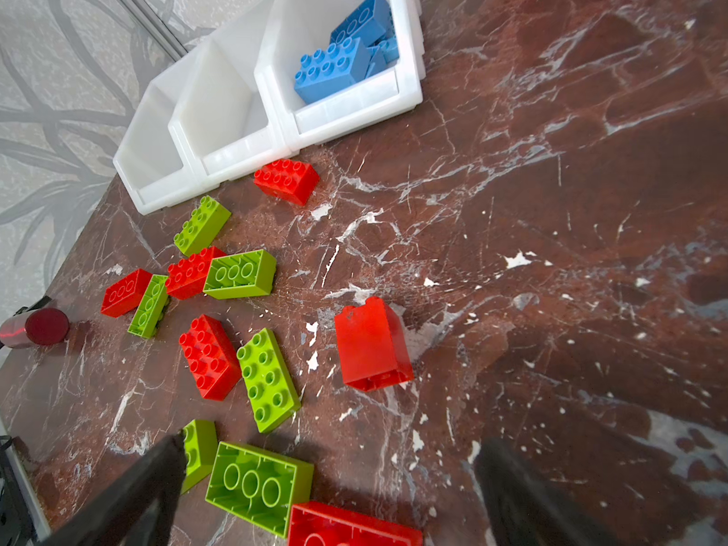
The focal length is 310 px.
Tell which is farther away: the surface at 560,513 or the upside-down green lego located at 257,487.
The upside-down green lego located at 257,487 is further.
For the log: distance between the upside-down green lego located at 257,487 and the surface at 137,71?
Around 832 mm, point to point.
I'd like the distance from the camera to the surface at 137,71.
Close to 628 mm.
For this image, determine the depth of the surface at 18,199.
Roughly 487 mm from the viewpoint.
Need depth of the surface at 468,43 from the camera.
279 mm.
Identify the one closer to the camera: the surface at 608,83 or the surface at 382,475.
the surface at 382,475
